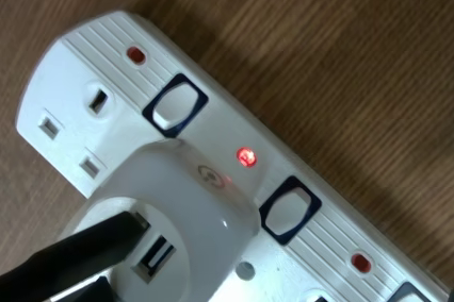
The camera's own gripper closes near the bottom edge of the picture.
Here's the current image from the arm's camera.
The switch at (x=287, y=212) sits 33 mm from the gripper's fingertips.
